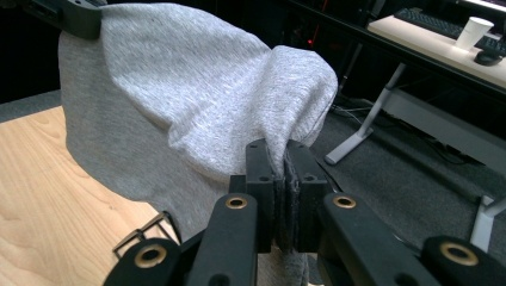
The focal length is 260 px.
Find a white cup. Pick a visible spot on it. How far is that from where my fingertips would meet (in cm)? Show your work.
Where the fingertips would meet: at (273, 157), depth ≈ 11.2 cm
White cup: at (474, 30), depth ≈ 90.2 cm
Ahead = object depth - fingertip depth = 90.2 - 11.2 = 79.0 cm
Right of the fingertips ≈ 76.7 cm
Down from the fingertips ≈ -40.0 cm
Distance = √(ahead² + right² + down²) = √(79.0² + 76.7² + (-40.0)²) = 117.1 cm
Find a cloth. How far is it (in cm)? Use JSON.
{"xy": [197, 89], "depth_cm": 17.4}
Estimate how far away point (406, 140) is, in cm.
175.1
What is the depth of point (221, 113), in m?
0.159
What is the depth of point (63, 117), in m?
0.498
